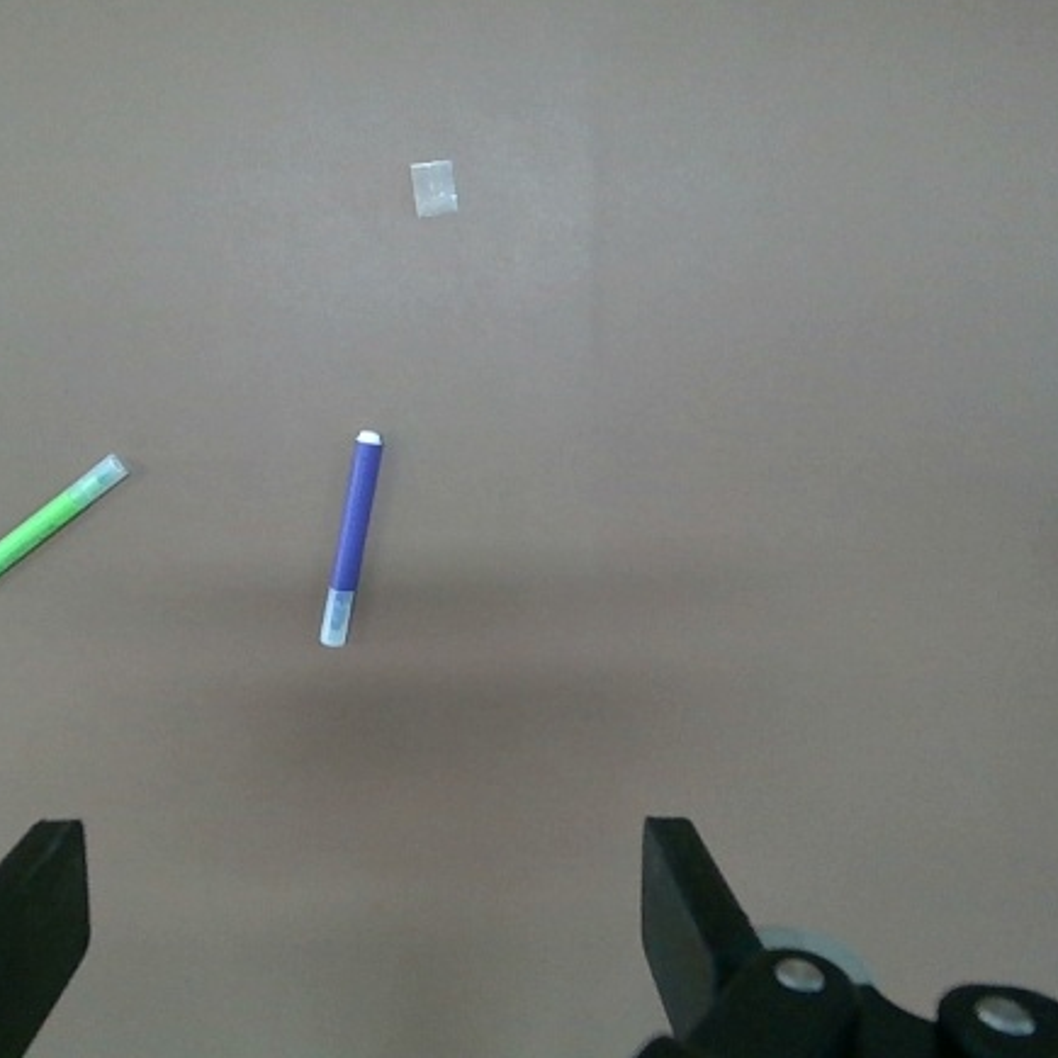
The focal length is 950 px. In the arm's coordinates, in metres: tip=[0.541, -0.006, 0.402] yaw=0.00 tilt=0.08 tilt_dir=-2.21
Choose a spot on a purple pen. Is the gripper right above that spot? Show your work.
Purple pen: pixel (366, 448)
Spot straight below the gripper: (441, 486)
Error right in the image ≈ -0.044 m
Error up in the image ≈ 0.023 m
Image right, in the arm's axes = (cos(yaw), sin(yaw)) = (cos(0.00), sin(0.00)) = (1.000, 0.000)
Image up, in the arm's axes = (-sin(yaw), cos(yaw)) = (0.000, 1.000)
Move = error right × image right + error up × image up = -0.044 × (1.000, 0.000) + 0.023 × (0.000, 1.000) = (-0.044, 0.023) m
Target = tip + move = (0.541, -0.006) + (-0.044, 0.023) = (0.497, 0.017) m
Distance to move = √((-0.044)² + 0.023²) = 0.050 m
Lined up (within 0.02 m)? 0.050 ≥ 0.02, so no
